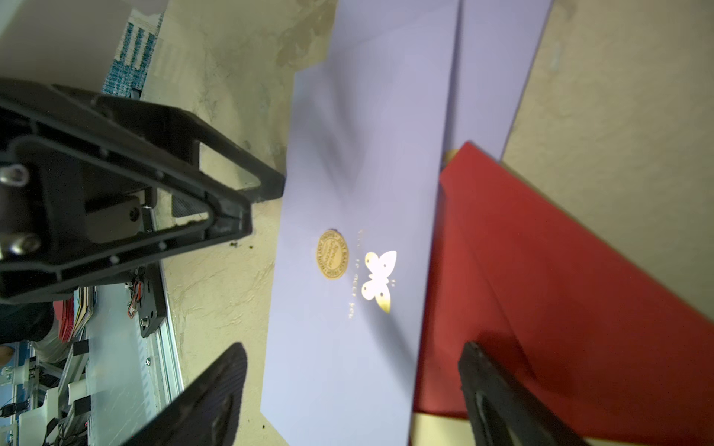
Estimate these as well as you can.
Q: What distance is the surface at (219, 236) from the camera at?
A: Estimated at 3.9in.
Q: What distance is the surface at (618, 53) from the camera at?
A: Estimated at 3.0in.
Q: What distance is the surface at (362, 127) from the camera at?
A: Estimated at 5.3in.
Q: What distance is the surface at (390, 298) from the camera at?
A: Estimated at 4.7in.
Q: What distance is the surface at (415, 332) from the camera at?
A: Estimated at 4.4in.
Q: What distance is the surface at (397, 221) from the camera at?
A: Estimated at 4.7in.
